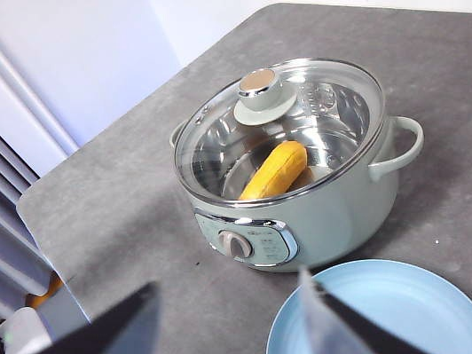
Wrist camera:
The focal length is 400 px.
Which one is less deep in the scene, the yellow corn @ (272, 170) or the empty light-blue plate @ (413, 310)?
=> The empty light-blue plate.
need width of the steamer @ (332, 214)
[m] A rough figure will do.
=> Around 0.24m.
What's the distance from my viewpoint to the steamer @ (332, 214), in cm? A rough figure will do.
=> Around 39cm.
